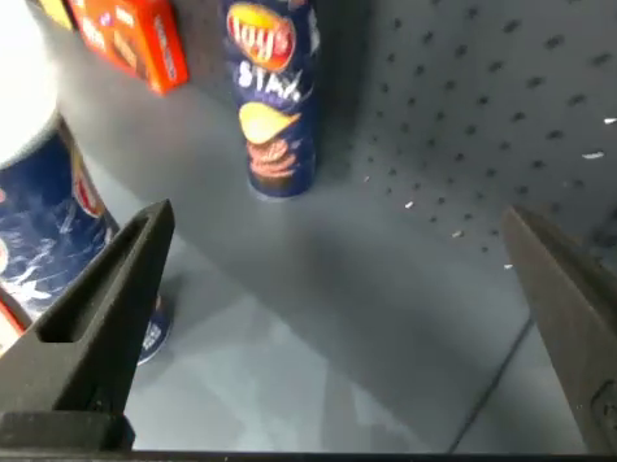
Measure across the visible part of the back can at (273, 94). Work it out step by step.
Real size ≈ 5.9 cm
Edges: (237, 98), (314, 90)
Size in pixels = √((314 − 237)² + (98 − 90)²) = 77 px
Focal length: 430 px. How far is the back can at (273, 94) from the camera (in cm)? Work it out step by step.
Distance = focal length × real size / size in pixels = 430 × 5.9 / 77 = 32.9 cm
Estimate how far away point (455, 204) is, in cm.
34.6
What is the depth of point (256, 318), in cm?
34.7
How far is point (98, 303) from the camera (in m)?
0.084
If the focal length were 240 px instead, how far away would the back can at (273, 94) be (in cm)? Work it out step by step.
Distance = focal length × real size / size in pixels = 240 × 5.9 / 77 = 18.4 cm
